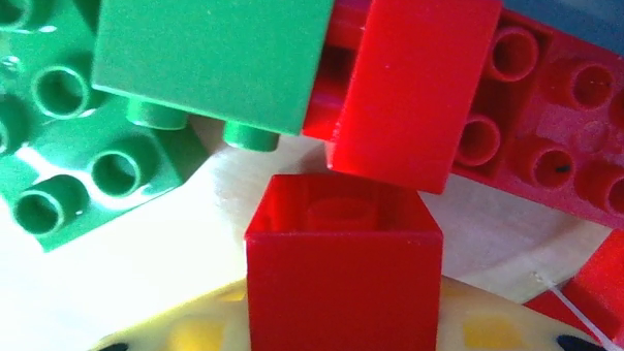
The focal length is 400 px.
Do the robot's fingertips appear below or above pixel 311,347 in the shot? above
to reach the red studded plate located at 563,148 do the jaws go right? yes
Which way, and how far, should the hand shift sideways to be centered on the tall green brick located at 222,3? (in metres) left: 0.017 m
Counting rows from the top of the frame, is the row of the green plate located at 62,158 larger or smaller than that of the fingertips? smaller
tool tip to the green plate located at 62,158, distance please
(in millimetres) 64 mm
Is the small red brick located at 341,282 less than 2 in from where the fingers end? yes
